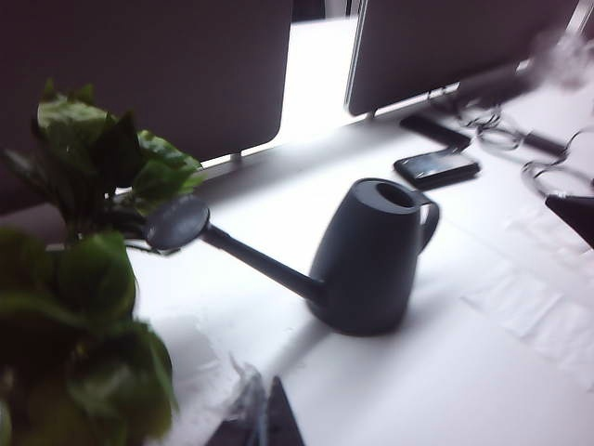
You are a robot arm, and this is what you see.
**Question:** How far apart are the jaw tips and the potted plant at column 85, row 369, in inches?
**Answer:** 7.6

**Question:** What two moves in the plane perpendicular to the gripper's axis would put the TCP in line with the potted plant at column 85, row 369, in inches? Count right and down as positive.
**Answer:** -4.6, 4.4

